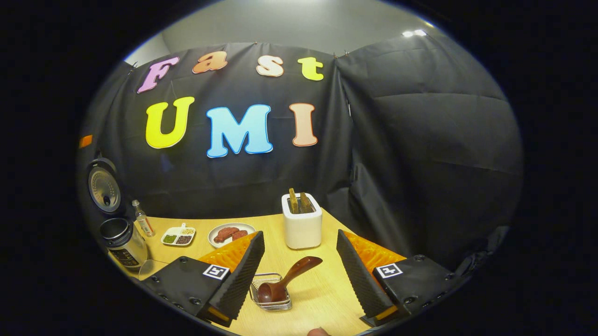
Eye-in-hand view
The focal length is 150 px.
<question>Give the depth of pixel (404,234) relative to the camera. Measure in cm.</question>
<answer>Roughly 62.1cm from the viewpoint.</answer>
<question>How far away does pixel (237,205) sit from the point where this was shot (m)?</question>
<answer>Approximately 0.812m.</answer>
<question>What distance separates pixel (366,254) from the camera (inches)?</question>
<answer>Depth: 3.4in.</answer>
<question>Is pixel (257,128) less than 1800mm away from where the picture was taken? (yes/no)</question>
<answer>Yes.</answer>
